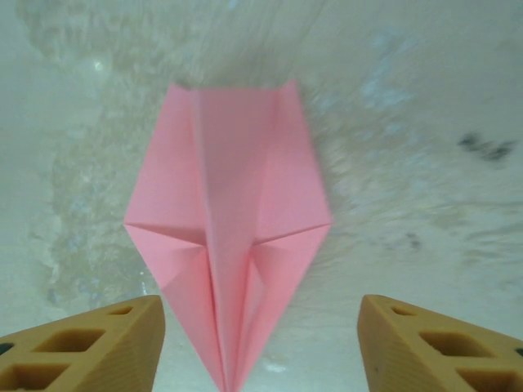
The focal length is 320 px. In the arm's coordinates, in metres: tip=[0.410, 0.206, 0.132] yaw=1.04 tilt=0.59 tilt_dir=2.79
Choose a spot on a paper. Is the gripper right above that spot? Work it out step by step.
Paper: at (227, 222)
Where the gripper would land: (284, 267)
Offset right in the image ≈ -0.033 m
Offset up in the image ≈ 0.028 m
Image right, in the arm's axes = (cos(yaw), sin(yaw)) = (cos(1.04), sin(1.04)) = (0.506, 0.862)
Image up, in the arm's axes = (-sin(yaw), cos(yaw)) = (-0.862, 0.506)
Move = offset right × image right + offset up × image up = -0.033 × (0.506, 0.862) + 0.028 × (-0.862, 0.506) = (-0.041, -0.014) m
Goal = tip + move = (0.410, 0.206) + (-0.041, -0.014) = (0.369, 0.192) m
Distance to move = √((-0.041)² + (-0.014)²) = 0.043 m
Lined up (within 0.02 m)? 0.043 ≥ 0.02, so no
